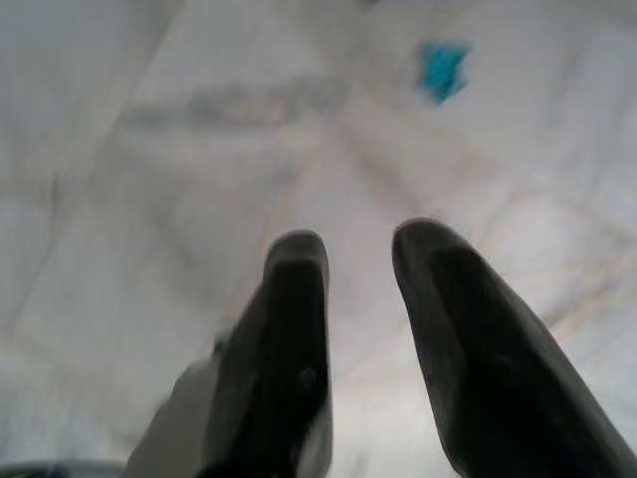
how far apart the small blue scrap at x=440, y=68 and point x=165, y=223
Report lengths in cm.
Around 50.1 cm.
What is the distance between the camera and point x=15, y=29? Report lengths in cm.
The camera is 83.6 cm from point x=15, y=29.
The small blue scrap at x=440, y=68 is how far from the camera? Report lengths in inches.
Approximately 23.9 in.
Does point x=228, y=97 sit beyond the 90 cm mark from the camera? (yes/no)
no
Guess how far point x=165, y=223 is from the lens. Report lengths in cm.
I'd estimate 66.0 cm.
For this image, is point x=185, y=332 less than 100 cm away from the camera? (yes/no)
yes
